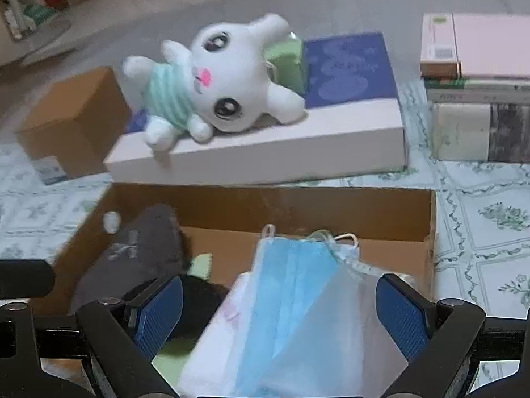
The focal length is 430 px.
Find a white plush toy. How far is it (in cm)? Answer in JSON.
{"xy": [212, 85], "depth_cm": 43.7}
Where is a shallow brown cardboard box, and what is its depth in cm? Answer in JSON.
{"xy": [222, 221], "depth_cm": 43.3}
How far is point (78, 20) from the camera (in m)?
1.593
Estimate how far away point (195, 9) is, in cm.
113.0
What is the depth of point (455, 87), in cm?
40.1
